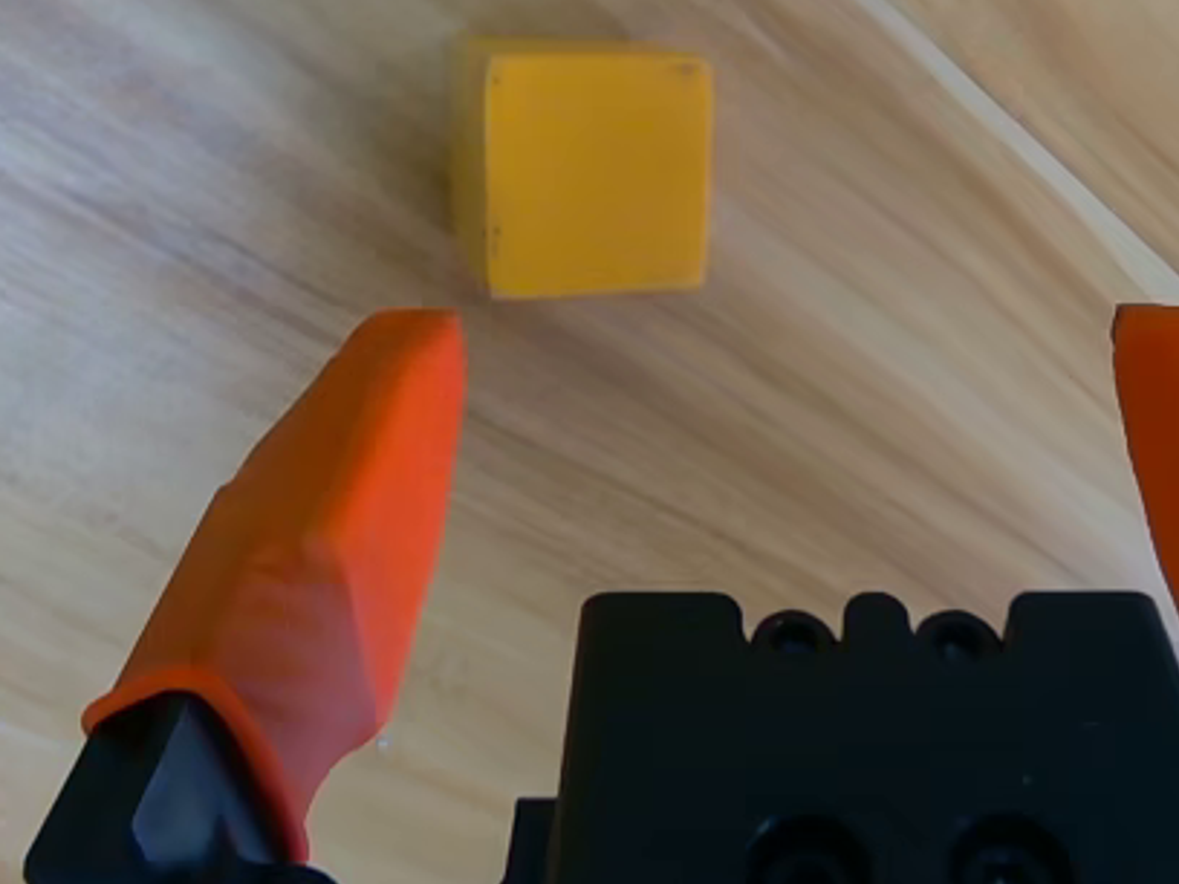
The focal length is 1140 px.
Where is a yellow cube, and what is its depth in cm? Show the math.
Location: (582, 143)
Edge pixels: (582, 44), (582, 293)
Size in pixels = 293 - 44 = 249 px
Physical size ≈ 4.1 cm
Distance = focal length · physical size / size in pixels = 1140 · 4.1 / 249 = 18.8 cm
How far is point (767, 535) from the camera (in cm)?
26.6
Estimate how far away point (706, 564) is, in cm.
26.2
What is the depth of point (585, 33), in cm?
22.1
